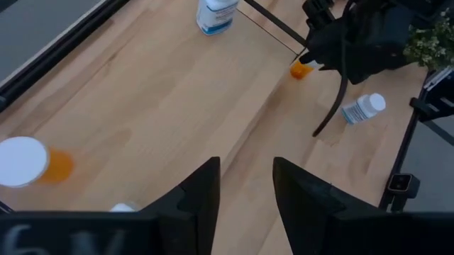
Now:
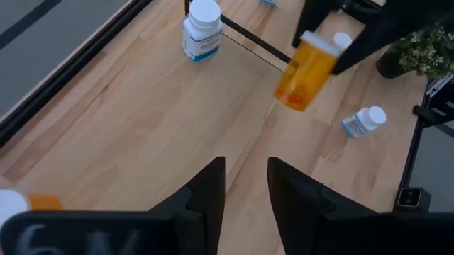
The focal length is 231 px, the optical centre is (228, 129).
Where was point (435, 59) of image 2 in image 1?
[438, 51]
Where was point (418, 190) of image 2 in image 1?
[408, 177]
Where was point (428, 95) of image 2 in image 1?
[426, 88]
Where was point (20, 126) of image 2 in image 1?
[25, 89]
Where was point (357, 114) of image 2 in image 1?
[357, 100]
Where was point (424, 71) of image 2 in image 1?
[425, 62]
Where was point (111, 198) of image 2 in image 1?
[121, 159]
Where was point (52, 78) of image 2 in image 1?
[59, 43]
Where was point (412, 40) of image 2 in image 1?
[417, 31]
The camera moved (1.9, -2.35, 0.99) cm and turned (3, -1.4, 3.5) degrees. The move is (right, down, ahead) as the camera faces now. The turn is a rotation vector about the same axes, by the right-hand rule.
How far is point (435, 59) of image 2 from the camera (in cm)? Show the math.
Same point in image 1: (438, 51)
Lens distortion: small
Corrected for the turn = (438, 51) rotated by (-3, 1.4, -3.5) degrees = (440, 50)
Parallax in y = 50 - 59 = -9 px, too small to triangulate
Estimated depth ≈ 44.8 cm
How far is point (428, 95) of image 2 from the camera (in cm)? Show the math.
Same point in image 1: (426, 88)
Lens distortion: small
Corrected for the turn = (426, 88) rotated by (-3, 1.4, -3.5) degrees = (432, 87)
Parallax in y = 87 - 95 = -8 px, too small to triangulate
Estimated depth ≈ 61.6 cm
